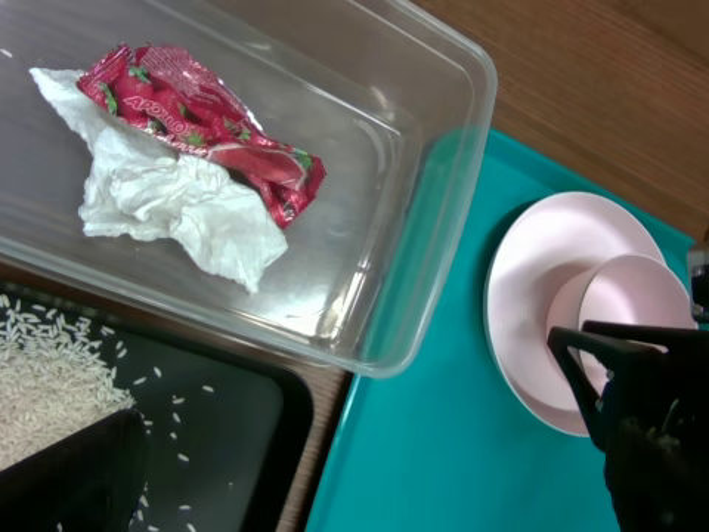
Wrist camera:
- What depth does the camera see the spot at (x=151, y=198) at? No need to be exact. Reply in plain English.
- It's roughly 26 cm from the lens.
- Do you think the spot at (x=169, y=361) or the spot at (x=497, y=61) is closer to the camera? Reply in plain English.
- Closer: the spot at (x=169, y=361)
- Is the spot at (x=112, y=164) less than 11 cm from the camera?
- No.
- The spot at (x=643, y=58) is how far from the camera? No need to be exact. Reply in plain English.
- Roughly 45 cm from the viewpoint.
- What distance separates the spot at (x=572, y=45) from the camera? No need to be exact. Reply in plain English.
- Close to 42 cm.
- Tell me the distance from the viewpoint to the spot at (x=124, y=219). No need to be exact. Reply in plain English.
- 26 cm, roughly.
